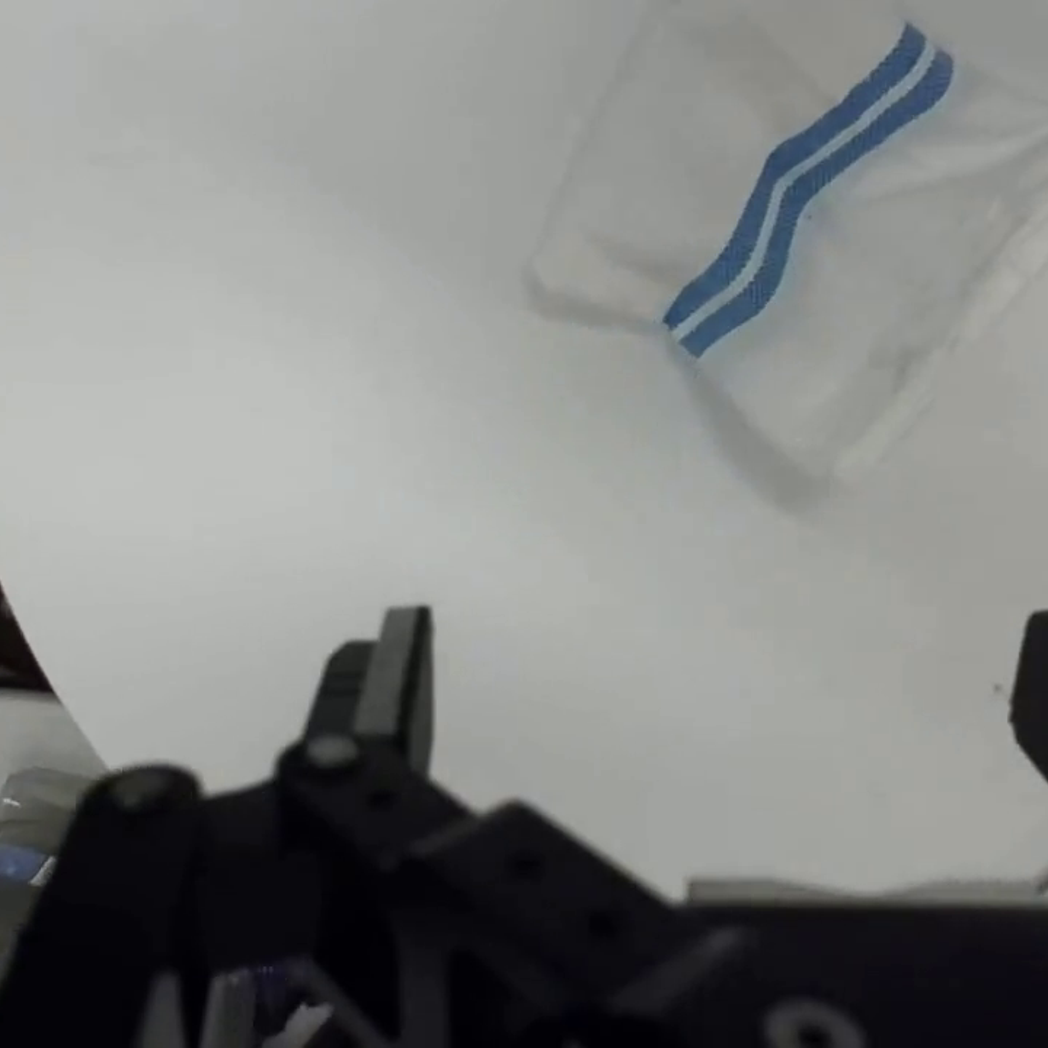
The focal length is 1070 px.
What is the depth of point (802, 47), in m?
0.369
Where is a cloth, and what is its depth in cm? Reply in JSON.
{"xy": [897, 246], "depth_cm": 39.7}
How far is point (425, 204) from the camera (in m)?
0.403
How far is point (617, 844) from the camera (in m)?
0.585
